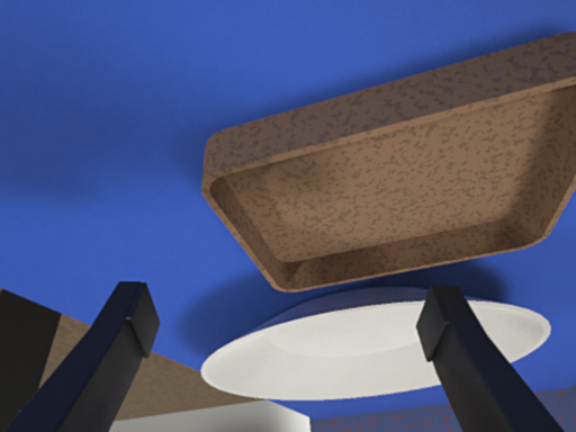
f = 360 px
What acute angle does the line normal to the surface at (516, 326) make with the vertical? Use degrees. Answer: 33 degrees
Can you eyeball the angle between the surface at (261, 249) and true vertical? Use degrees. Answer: 1 degree
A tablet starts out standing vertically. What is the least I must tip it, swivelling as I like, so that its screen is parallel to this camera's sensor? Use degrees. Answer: 36 degrees
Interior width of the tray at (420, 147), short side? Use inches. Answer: 4 inches
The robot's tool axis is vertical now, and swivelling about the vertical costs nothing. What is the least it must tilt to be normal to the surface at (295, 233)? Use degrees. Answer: 0 degrees
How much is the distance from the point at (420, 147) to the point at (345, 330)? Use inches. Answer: 9 inches
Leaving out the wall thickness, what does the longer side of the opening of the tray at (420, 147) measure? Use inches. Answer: 5 inches
